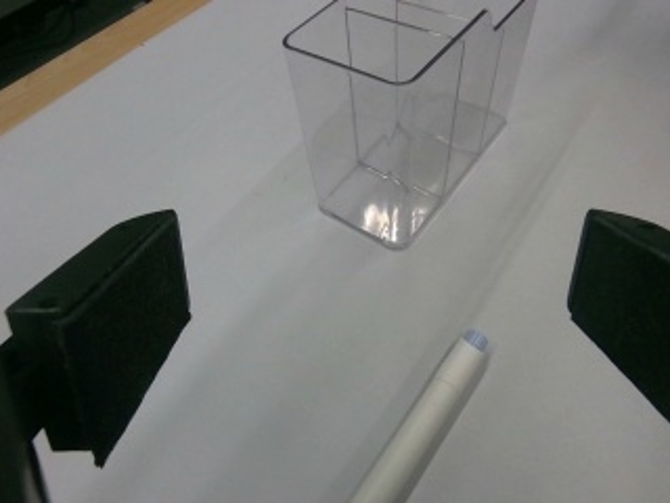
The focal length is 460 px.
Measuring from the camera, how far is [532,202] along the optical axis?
25.3cm

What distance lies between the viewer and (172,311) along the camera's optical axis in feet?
0.301

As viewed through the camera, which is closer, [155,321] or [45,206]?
[155,321]

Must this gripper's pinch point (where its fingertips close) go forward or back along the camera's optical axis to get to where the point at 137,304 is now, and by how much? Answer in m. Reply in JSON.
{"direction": "back", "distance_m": 0.032}

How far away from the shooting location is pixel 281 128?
0.316m

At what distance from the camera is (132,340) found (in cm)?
7.9

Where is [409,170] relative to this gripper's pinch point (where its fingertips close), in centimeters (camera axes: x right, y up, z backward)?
(2.0, 3.7, -8.7)

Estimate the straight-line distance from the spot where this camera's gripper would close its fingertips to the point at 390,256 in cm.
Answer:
13.4

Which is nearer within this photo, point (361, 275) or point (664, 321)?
point (664, 321)

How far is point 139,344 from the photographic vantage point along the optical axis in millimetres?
81

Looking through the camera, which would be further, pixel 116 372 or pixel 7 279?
pixel 7 279

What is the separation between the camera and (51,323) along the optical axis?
6.2 cm

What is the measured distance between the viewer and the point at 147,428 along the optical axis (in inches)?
8.16

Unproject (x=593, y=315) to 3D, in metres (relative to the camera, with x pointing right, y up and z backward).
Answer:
(0.052, -0.013, -0.090)

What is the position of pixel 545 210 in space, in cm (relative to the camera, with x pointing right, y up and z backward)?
(11.7, 2.3, -24.8)

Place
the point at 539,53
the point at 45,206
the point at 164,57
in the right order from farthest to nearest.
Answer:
1. the point at 164,57
2. the point at 539,53
3. the point at 45,206

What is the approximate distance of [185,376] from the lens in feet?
0.720

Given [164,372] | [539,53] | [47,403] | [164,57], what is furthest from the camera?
[164,57]

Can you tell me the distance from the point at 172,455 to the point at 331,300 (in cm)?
10.0

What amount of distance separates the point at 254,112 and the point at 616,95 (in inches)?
9.71

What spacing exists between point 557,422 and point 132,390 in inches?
6.81

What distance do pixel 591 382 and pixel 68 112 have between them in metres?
0.393

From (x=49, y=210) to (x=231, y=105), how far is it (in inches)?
5.56

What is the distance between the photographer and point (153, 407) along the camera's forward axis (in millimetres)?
212

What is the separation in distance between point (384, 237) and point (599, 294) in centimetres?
16.0

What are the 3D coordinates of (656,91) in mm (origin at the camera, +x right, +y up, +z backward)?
(212, 106, -292)

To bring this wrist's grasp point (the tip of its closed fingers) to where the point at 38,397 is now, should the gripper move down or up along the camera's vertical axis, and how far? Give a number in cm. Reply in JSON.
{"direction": "down", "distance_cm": 1.9}
